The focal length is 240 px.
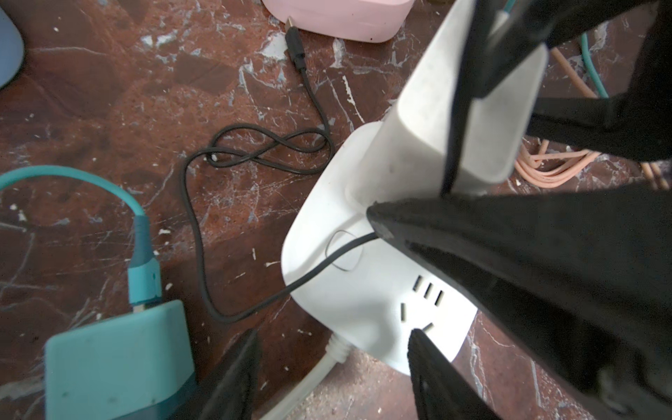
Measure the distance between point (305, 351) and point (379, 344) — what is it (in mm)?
44

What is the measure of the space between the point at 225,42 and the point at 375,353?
0.584 ft

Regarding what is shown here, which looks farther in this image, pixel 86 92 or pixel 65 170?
pixel 86 92

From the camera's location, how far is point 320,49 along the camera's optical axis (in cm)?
15.3

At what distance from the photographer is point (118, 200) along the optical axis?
4.68 inches

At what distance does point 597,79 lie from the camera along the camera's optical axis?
194 mm

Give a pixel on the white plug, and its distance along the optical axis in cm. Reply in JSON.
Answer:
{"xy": [411, 120], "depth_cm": 5.4}

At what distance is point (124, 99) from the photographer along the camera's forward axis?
126mm

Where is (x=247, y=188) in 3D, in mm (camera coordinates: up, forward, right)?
(10, 132, -48)

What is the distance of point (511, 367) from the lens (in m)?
0.147

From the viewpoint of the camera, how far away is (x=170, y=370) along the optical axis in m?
0.093

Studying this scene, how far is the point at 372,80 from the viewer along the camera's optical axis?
158 millimetres

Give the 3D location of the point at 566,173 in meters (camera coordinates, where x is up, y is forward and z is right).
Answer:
(0.023, 0.165, 0.163)

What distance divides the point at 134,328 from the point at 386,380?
123 millimetres

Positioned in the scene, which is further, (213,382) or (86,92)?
(86,92)

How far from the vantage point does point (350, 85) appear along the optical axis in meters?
0.154

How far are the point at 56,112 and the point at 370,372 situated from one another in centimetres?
20.7

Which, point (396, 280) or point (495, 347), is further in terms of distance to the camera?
point (495, 347)
